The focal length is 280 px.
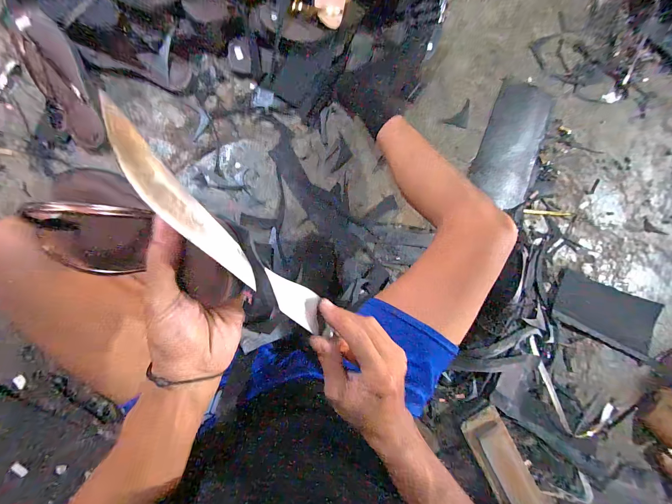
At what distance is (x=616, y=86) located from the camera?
2.235ft

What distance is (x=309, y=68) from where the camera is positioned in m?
0.601

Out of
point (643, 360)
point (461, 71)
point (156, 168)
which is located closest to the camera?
point (156, 168)

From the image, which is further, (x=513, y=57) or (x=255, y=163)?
(x=513, y=57)

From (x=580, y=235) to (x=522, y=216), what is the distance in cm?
17.1

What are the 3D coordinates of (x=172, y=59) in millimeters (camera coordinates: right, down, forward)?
(-328, -387, 567)

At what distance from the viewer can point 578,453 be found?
66.9cm

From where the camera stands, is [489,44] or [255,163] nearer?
[255,163]

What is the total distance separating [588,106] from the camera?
2.247 ft

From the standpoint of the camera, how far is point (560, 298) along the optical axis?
68.9 cm

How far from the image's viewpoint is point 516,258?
0.590 metres

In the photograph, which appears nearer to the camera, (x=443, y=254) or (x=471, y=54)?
(x=443, y=254)

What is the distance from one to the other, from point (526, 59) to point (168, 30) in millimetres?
777

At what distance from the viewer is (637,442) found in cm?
73.3

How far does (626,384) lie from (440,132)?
2.541 ft

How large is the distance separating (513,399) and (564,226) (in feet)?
1.406

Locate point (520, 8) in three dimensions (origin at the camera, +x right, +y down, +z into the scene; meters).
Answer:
(0.433, -0.575, 0.667)

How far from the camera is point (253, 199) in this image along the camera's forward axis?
57.3 centimetres

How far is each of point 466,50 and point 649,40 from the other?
429mm

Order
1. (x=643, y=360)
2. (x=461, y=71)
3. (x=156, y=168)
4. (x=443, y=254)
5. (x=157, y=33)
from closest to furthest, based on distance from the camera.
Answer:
(x=156, y=168)
(x=443, y=254)
(x=157, y=33)
(x=461, y=71)
(x=643, y=360)

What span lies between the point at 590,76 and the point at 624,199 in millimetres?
310

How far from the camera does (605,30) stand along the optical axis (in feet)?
2.190

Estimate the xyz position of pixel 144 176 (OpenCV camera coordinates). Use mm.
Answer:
(-97, -38, 142)
